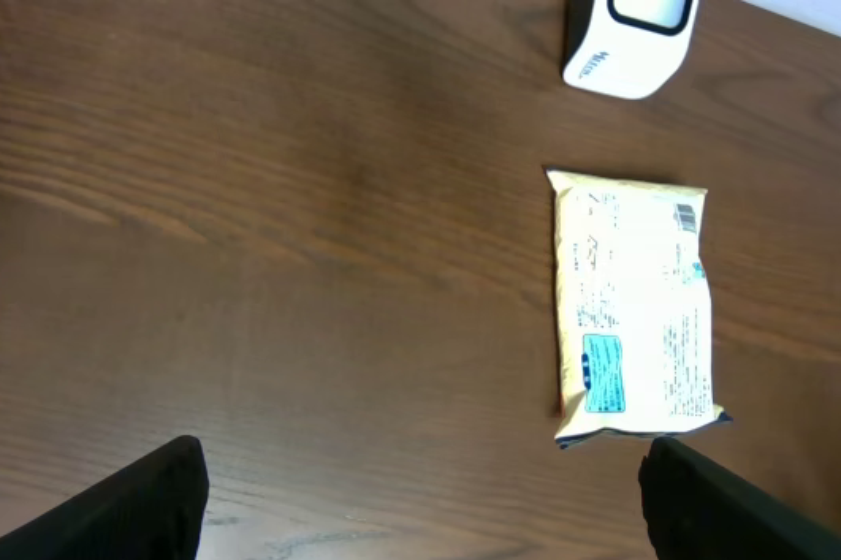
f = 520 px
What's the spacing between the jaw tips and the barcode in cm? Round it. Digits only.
37
